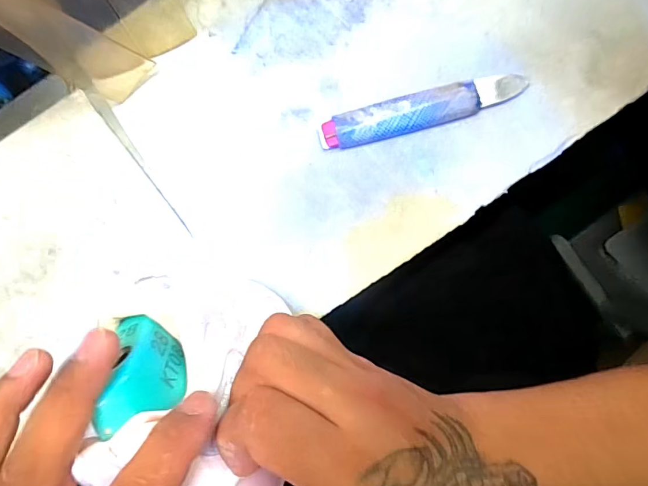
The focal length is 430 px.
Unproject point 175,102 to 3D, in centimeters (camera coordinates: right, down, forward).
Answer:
(-12.1, -11.5, 35.4)

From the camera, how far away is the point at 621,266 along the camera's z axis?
864 mm

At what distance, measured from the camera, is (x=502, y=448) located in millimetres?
206

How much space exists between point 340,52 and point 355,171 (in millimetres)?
98

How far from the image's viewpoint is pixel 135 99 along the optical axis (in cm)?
35.5

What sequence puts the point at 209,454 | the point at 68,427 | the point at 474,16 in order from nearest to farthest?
the point at 68,427, the point at 209,454, the point at 474,16

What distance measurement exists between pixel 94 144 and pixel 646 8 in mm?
456

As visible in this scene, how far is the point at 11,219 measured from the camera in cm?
36.2

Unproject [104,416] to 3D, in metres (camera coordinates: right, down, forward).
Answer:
(-0.086, 0.068, 0.169)

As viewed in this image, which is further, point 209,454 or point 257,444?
point 209,454

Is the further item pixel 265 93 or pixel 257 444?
pixel 265 93

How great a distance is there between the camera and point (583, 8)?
0.342 meters

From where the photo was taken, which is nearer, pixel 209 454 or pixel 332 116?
pixel 209 454

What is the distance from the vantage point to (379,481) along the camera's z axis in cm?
16.5

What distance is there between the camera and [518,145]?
0.346 metres

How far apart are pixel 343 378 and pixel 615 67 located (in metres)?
0.329

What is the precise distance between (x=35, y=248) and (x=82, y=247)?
4.3 centimetres

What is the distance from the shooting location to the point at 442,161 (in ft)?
1.150

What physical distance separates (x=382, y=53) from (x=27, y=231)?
32.7 cm

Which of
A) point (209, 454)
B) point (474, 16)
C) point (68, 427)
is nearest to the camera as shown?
point (68, 427)

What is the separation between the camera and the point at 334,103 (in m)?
0.348

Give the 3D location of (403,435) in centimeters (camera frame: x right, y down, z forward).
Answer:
(3.3, 7.9, 17.8)

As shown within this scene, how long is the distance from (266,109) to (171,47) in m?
0.092
